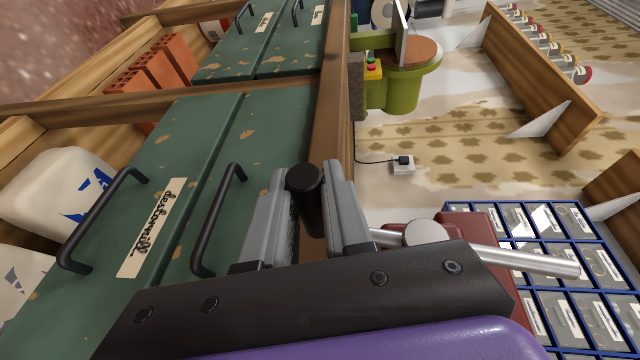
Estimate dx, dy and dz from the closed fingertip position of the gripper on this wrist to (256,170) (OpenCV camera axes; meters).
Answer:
(-0.076, -0.014, 0.156)

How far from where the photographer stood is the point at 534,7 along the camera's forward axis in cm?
166.9

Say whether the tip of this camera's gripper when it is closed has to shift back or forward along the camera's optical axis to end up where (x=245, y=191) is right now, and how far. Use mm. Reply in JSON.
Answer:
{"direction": "forward", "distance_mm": 138}

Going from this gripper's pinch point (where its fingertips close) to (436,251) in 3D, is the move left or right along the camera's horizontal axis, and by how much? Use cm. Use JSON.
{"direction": "right", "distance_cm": 3.7}

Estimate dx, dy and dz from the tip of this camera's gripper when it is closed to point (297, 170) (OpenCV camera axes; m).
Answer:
(-0.005, -0.007, -0.027)

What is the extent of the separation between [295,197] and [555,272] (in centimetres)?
15.0

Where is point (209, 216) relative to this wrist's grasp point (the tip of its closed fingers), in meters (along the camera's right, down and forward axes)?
(-0.101, 0.034, 0.077)

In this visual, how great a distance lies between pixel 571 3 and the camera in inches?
64.06

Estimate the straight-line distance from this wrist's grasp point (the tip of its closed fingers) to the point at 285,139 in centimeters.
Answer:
19.9

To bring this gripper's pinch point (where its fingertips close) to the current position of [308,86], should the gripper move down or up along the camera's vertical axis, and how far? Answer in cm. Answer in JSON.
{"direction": "up", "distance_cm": 16.5}

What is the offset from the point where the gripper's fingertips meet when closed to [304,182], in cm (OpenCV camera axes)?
(-0.1, -0.1, -3.2)

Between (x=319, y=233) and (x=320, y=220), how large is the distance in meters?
0.02

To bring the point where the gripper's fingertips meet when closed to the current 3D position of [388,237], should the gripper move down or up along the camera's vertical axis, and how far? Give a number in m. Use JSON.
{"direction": "down", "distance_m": 0.036}

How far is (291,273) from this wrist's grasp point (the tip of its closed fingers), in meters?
0.09

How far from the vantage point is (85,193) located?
1.870 feet

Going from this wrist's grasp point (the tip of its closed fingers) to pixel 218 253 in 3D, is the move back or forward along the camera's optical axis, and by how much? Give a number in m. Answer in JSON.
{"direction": "forward", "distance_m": 0.093}

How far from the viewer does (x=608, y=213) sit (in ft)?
2.35

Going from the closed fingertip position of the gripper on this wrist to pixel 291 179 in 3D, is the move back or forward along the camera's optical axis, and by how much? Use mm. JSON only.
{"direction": "back", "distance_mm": 30}

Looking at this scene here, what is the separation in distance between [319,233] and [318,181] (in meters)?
0.05

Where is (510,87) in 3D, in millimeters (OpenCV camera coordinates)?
(954, -463, 1189)
